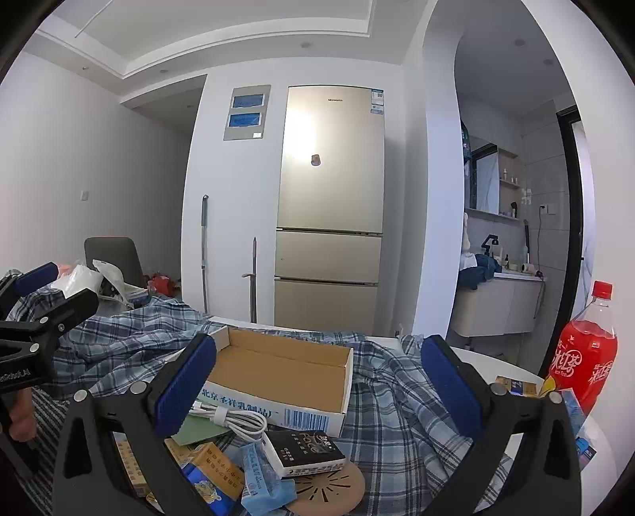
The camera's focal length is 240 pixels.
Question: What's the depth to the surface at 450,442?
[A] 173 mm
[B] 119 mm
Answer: [A] 173 mm

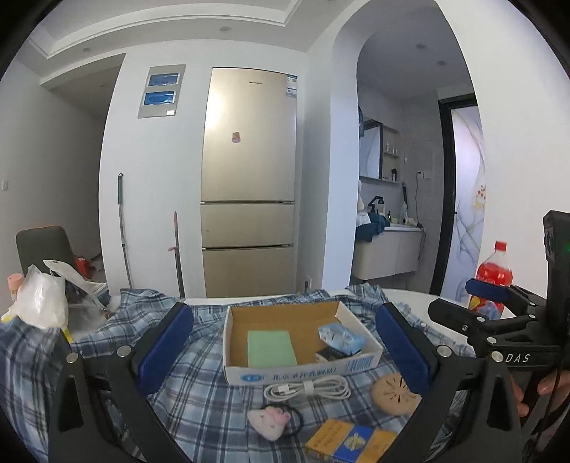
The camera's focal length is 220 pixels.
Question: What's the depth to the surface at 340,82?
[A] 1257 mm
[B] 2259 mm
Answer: [A] 1257 mm

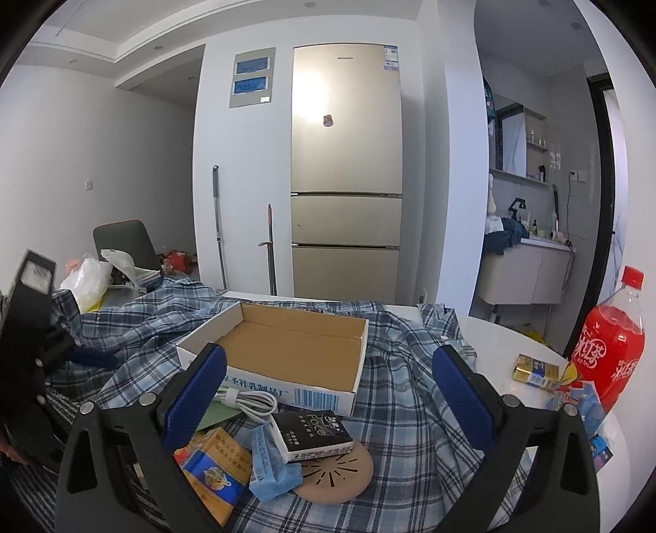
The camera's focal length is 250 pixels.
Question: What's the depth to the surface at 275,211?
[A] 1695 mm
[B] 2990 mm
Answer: [A] 1695 mm

